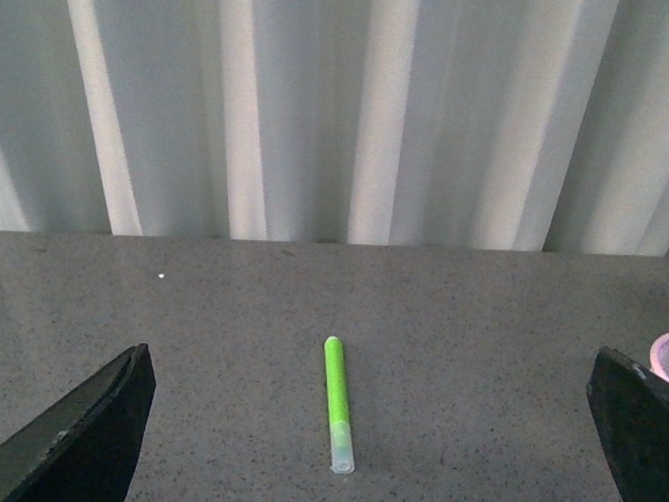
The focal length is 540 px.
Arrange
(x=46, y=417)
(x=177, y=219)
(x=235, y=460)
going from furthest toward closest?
(x=177, y=219), (x=235, y=460), (x=46, y=417)

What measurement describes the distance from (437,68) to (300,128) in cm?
16.0

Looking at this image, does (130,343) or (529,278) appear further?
(529,278)

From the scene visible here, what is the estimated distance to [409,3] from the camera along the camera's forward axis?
0.515 metres

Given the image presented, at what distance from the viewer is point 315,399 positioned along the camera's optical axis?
448mm

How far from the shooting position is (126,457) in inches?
3.44

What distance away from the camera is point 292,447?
0.406 meters

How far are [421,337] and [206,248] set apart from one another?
277 millimetres

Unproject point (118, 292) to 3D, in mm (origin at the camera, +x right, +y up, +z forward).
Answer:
(-226, -43, 559)

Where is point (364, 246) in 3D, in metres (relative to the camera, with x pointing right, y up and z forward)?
(0.036, 0.006, 0.672)

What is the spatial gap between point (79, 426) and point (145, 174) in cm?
58.8

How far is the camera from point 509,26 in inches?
22.35

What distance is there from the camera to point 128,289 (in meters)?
0.563

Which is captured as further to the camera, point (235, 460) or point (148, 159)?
point (148, 159)

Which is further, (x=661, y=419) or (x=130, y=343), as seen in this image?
(x=130, y=343)

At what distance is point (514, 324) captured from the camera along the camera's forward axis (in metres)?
0.555

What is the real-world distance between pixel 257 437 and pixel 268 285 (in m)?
0.204

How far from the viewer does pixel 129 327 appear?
0.511m

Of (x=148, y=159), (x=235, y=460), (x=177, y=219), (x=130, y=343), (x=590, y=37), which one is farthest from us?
(x=177, y=219)

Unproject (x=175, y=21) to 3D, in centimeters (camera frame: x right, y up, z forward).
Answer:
(-16.6, 24.0, 55.8)

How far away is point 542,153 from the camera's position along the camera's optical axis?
1.987 feet

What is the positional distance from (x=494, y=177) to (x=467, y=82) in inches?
4.71

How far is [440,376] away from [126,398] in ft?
1.396
